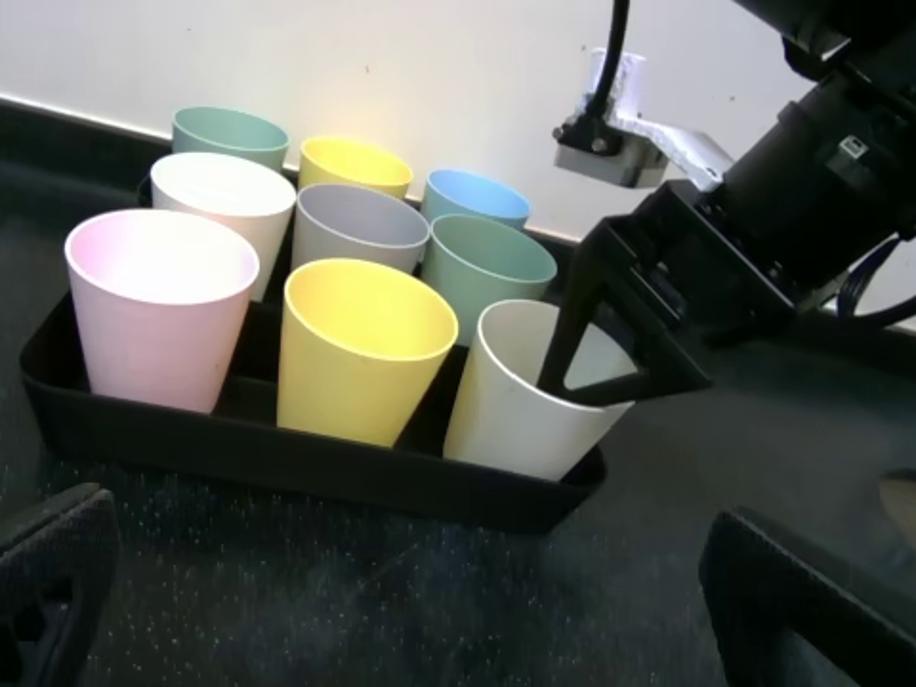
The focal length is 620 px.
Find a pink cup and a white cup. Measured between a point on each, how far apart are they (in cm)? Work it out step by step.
Pink cup: at (165, 268), depth: about 30.4 cm
White cup: at (220, 187), depth: about 37.5 cm
Gap in the image plane: about 5.8 cm
Depth gap = 37.5 - 30.4 = 7.1 cm
Distance = sqrt(gap in the image plane^2 + depth gap^2) = sqrt(5.8^2 + 7.1^2) = 9.2 cm
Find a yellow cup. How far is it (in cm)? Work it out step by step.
Pixel: (373, 325)
Edge pixels: (347, 437), (379, 264)
Span in the image = sqrt((379 - 347)^2 + (437 - 264)^2) = 176 px
True span: about 9.0 cm
Distance = focal length * true span / span in the image = 620 * 9.0 / 176 = 31.7 cm
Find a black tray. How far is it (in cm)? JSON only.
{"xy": [228, 445], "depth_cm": 28.6}
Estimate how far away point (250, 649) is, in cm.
24.1
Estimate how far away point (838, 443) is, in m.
0.52
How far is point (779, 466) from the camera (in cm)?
46.1
